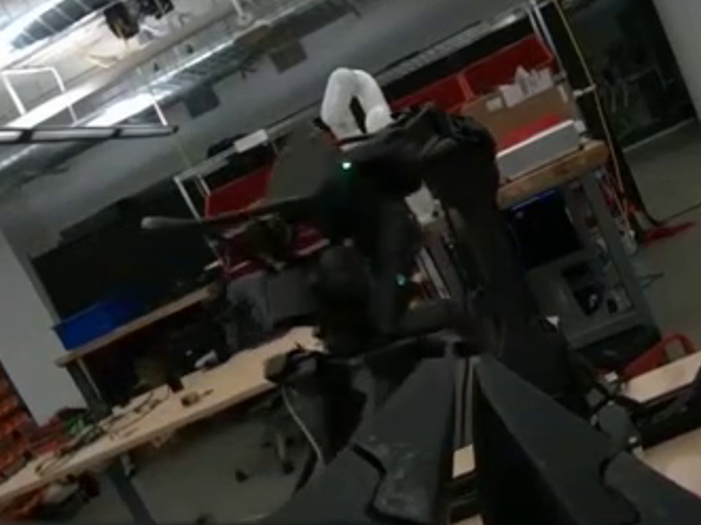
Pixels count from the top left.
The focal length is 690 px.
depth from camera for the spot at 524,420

It's about 8.0 centimetres away.

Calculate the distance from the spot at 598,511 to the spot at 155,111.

I'd say 554.0 centimetres.

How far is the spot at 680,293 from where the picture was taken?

I'd say 325.6 centimetres.

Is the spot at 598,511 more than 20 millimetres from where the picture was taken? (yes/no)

Yes.

